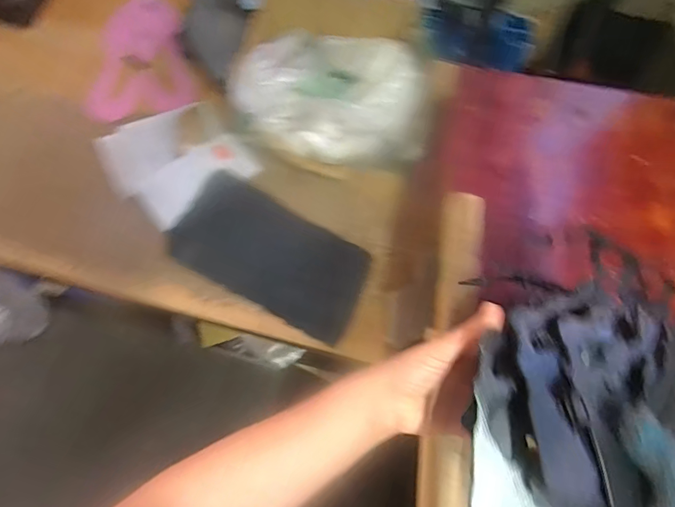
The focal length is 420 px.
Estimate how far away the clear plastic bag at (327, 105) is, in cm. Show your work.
Edges: (228, 93), (426, 109)
Real span ≈ 31.9 cm
Span in the image = √((426 - 228)² + (109 - 93)²) = 199 px
Distance from the camera = focal length × real span / span in the image = 420 × 31.9 / 199 = 67.3 cm
